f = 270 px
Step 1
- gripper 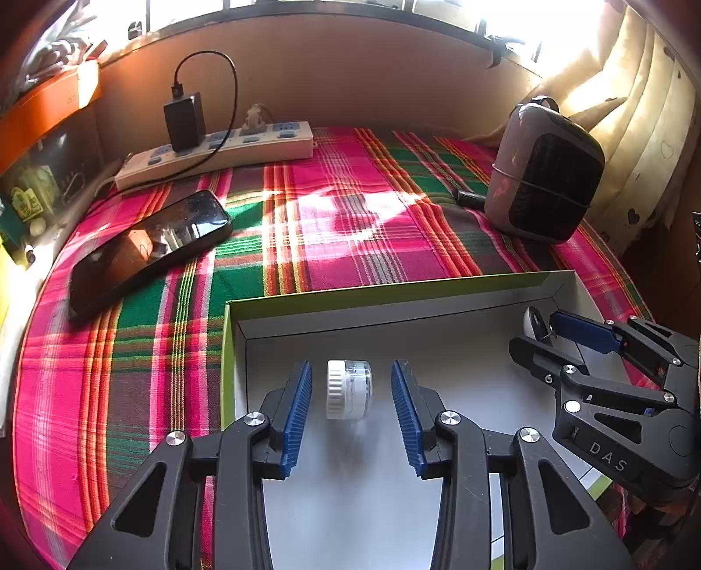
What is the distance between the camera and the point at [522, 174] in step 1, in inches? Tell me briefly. 6.9 inches, roughly.
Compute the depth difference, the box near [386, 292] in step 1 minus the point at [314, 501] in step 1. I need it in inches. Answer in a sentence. It's 1.5 inches farther away.
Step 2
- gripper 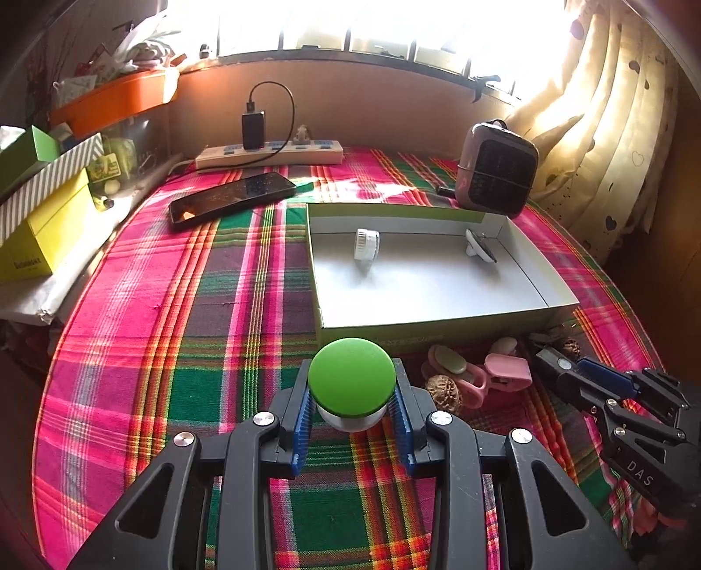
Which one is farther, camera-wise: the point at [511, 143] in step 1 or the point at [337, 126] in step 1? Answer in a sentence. The point at [337, 126] in step 1 is the more distant one.
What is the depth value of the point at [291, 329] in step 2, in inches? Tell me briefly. Somewhere near 7.3 inches.
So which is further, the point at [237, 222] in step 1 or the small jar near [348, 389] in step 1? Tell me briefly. the point at [237, 222] in step 1
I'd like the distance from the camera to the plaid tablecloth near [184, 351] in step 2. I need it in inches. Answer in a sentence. It's roughly 6.4 inches from the lens.
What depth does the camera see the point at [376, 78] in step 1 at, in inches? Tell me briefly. Maybe 12.7 inches.
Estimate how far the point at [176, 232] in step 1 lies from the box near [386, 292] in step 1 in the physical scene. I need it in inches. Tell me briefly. Roughly 6.6 inches.
